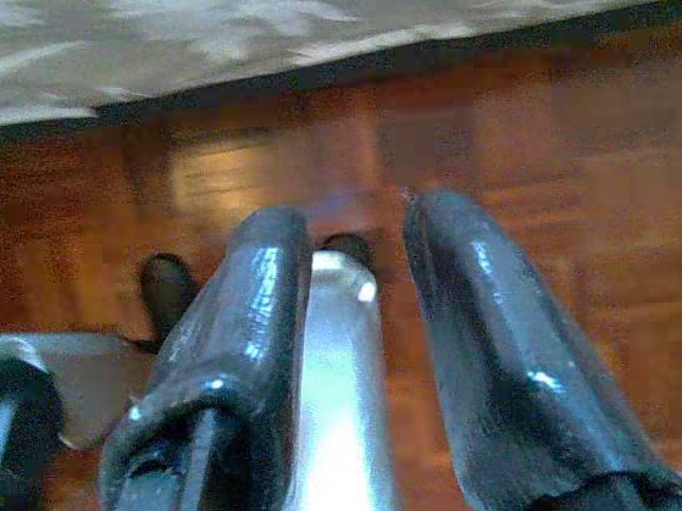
Is it the spot at column 177, row 188 or the spot at column 238, row 264 that's farther from the camera?
the spot at column 177, row 188
distance camera the spot at column 87, row 439
Use millimeters.
373 millimetres
What depth does the camera see the spot at column 481, row 467 at? Use millimeters.
66 millimetres
Pick the nearer of the spot at column 394, row 35 and the spot at column 132, row 10.
the spot at column 132, row 10
